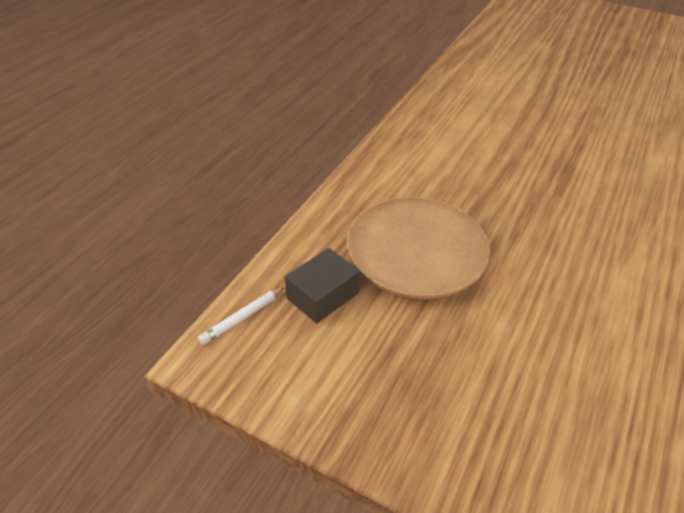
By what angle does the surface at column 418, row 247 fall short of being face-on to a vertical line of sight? 0°
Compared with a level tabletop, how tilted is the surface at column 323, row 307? 90°
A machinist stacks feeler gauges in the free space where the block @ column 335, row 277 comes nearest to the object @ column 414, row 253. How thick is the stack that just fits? 1 cm
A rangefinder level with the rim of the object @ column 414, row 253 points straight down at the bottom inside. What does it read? 2 cm
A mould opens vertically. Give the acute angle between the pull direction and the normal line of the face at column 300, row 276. 0°
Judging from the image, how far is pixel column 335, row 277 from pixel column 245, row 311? 11 cm
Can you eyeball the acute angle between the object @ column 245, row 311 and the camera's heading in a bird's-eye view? 47°
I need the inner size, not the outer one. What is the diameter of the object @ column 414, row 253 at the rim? 17 cm
